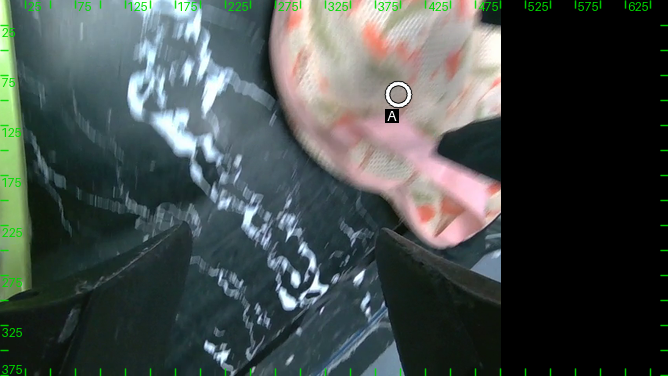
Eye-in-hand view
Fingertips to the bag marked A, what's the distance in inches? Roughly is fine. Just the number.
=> 4
